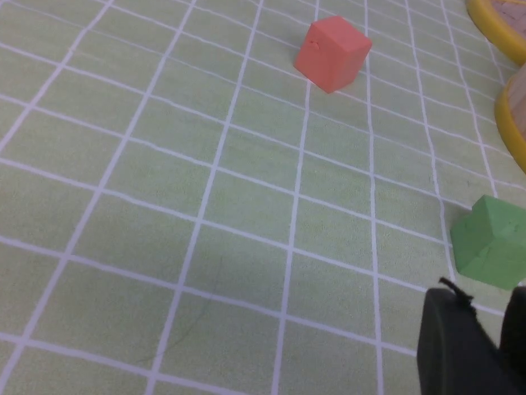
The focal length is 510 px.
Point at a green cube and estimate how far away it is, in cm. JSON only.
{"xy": [496, 236], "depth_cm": 27.2}
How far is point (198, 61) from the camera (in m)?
0.334
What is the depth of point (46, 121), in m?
0.255
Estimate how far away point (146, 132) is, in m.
0.274
